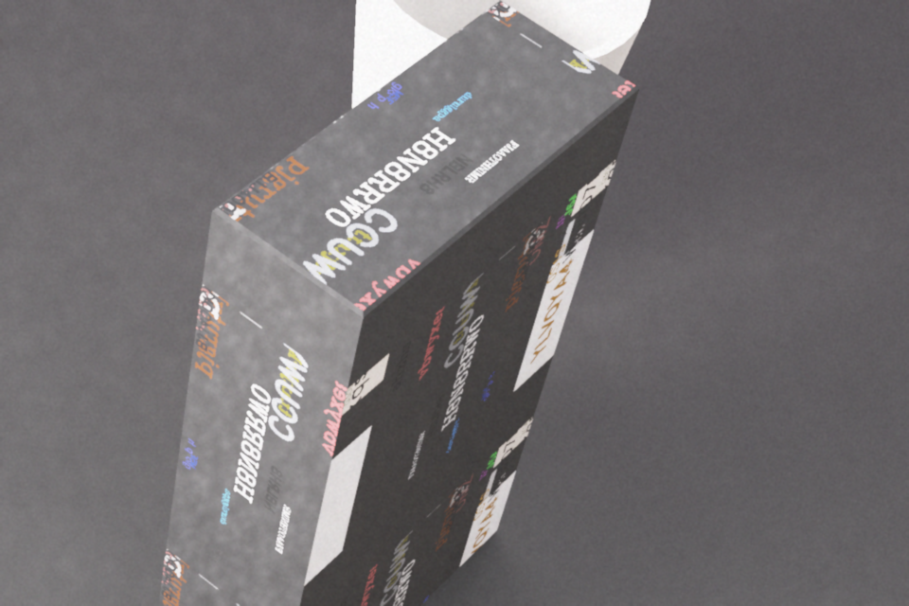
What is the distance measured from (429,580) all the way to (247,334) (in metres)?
0.143

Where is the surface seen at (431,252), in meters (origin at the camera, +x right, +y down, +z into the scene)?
(-0.005, -0.010, 0.423)

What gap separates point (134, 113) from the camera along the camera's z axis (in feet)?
2.203

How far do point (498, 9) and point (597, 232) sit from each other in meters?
0.203

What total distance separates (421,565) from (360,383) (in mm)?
126

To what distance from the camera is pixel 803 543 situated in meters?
0.604

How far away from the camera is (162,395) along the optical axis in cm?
59.9

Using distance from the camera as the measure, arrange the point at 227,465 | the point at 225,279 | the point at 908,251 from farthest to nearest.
the point at 908,251, the point at 227,465, the point at 225,279

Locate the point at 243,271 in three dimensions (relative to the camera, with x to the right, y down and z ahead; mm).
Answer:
(-41, -6, 426)

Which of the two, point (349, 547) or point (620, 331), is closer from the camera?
point (349, 547)

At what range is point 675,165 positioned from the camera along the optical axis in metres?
0.700

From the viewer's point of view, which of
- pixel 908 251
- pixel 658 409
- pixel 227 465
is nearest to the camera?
pixel 227 465

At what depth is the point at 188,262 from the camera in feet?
2.078

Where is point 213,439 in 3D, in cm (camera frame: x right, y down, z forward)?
(-5.2, 2.9, 46.5)

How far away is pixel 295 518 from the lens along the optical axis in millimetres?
462

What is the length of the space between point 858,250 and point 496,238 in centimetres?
26.9

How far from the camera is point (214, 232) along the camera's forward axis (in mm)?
425

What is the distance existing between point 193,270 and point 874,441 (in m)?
0.206

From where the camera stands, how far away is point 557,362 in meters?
0.633

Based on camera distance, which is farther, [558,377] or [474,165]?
[558,377]

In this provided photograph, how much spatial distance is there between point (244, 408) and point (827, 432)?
238 millimetres

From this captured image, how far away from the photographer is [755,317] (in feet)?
2.164

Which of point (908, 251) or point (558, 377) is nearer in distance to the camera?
point (558, 377)
